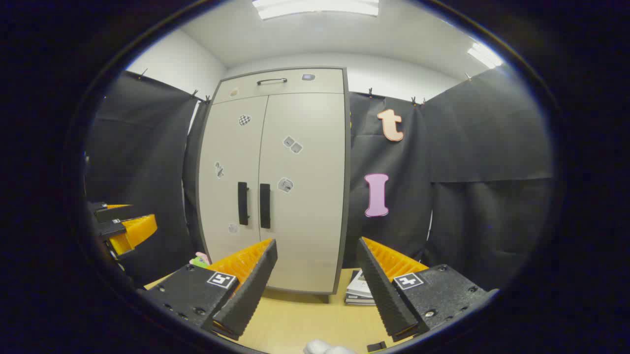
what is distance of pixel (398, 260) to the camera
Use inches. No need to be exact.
4 in

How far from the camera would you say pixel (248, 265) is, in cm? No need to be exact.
10 cm

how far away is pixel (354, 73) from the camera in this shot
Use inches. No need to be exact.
44 in

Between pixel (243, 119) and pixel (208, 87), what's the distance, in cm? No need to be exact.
149 cm

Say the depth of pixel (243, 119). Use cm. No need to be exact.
47 cm

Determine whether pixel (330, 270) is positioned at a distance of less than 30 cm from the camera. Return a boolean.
false

